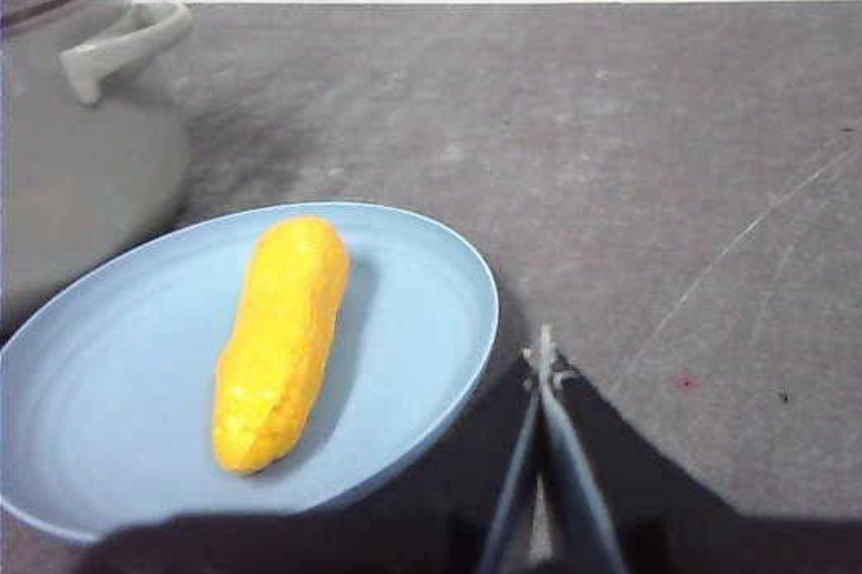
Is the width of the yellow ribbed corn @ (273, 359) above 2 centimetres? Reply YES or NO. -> YES
